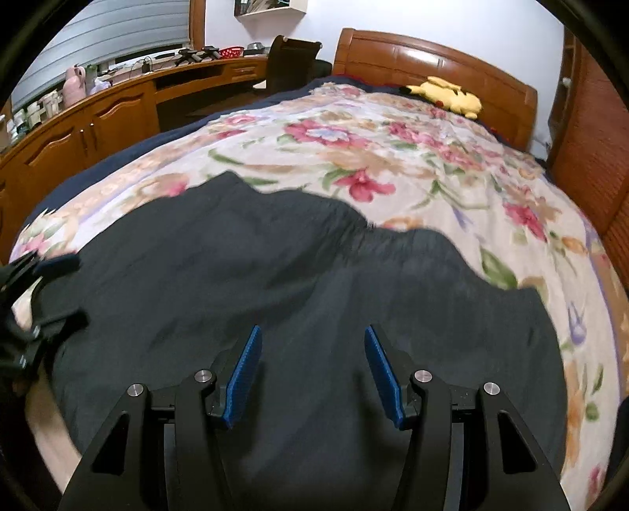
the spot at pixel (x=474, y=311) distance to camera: 17.1 cm
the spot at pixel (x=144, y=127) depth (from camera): 80.4 cm
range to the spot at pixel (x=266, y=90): 95.3 cm
